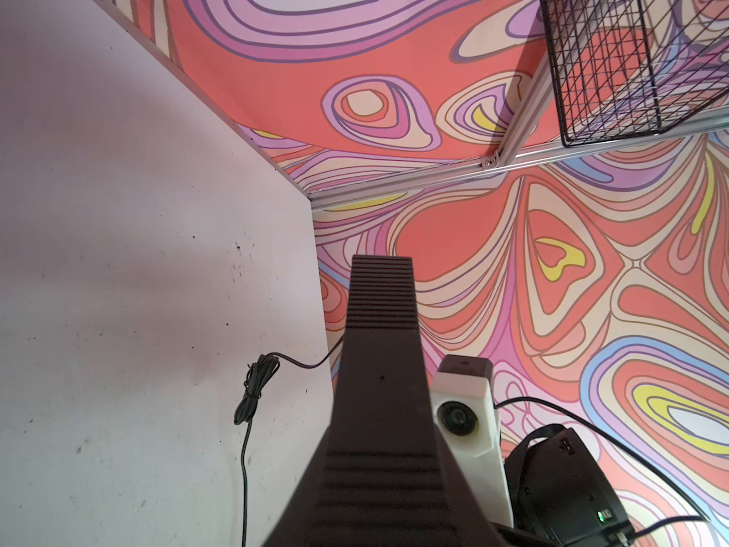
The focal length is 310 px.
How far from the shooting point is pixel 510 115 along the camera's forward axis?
0.556 meters

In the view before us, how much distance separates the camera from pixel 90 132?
0.748ft

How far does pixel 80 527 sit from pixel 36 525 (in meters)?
0.025

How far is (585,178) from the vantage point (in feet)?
2.166

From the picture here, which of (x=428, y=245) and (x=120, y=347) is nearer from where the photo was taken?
(x=120, y=347)

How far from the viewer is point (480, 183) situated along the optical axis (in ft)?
2.310

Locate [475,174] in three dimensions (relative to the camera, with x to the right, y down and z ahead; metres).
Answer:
(0.259, -0.214, 0.693)

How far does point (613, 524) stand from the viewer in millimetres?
203

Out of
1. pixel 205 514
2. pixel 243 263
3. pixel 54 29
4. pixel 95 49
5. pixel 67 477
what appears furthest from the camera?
pixel 243 263

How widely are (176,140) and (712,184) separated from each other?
0.976m

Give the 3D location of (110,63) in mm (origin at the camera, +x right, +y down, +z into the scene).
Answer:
(-202, -157, 253)

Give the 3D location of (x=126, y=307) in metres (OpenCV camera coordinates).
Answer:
(-0.174, 0.023, 0.235)

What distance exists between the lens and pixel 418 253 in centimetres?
71.3

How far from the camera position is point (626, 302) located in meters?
0.615

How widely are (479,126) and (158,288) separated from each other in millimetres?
575

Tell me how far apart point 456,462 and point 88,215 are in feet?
0.881

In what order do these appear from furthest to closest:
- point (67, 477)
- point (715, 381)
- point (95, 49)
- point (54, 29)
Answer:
point (715, 381) → point (95, 49) → point (54, 29) → point (67, 477)

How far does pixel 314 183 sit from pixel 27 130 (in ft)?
1.745

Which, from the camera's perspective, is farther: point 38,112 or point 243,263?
point 243,263

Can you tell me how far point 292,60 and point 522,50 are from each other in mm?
316

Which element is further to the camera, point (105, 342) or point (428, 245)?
point (428, 245)

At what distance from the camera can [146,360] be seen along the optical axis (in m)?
0.244

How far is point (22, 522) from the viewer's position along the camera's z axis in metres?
0.165
